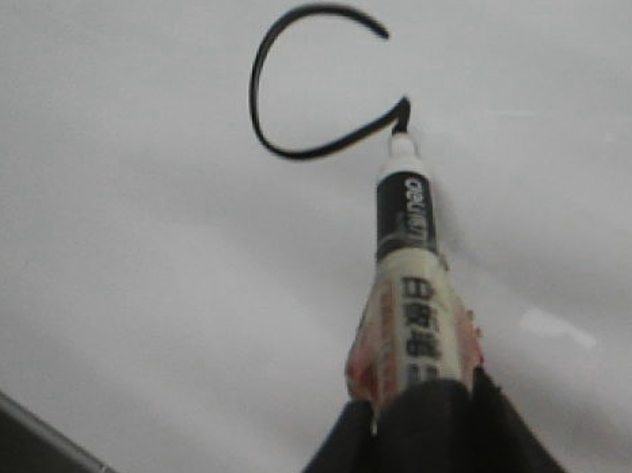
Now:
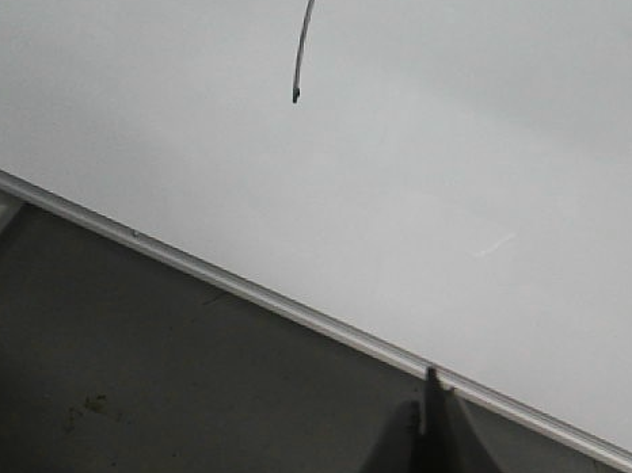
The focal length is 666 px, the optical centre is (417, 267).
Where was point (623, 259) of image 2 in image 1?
out of view
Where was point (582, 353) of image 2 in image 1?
out of view
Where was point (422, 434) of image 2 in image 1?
on the gripper
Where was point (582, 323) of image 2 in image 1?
out of view
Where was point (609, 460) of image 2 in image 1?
out of view
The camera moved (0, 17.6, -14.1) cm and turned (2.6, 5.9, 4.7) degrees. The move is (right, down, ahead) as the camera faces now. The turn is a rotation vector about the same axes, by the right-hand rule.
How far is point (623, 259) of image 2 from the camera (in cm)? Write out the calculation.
Same point in image 1: out of view, so can't triangulate
Depth ≈ 39.3 cm
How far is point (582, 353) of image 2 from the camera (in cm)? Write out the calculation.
Same point in image 1: out of view, so can't triangulate
Depth ≈ 43.6 cm
